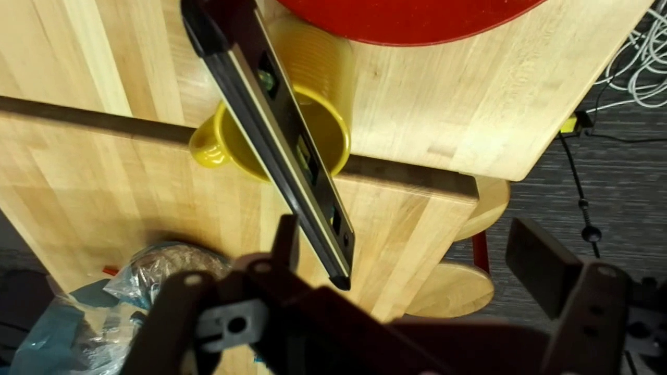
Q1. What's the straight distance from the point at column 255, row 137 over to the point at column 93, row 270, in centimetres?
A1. About 63.1 cm.

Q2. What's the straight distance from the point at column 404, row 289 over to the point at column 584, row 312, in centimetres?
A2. About 51.2 cm.

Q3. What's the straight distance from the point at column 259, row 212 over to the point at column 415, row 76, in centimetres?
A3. About 25.9 cm.

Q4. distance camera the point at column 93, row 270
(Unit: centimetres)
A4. Estimated at 66.2 cm.

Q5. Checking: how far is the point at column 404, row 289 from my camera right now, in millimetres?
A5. I'd estimate 582 mm.

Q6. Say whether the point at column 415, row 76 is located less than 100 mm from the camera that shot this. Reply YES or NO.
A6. NO

